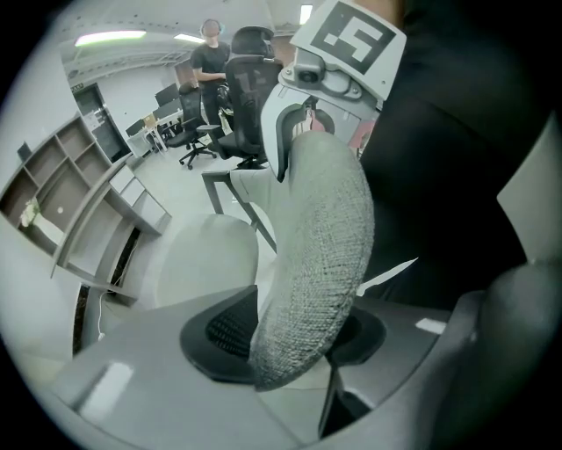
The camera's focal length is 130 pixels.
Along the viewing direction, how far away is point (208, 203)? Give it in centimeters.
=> 121.2
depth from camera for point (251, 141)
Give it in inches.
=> 33.6
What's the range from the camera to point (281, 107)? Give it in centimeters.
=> 11.6
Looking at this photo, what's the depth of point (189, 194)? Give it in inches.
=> 52.0
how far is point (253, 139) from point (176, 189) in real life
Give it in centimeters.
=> 126.3
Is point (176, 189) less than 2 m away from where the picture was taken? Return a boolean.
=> True
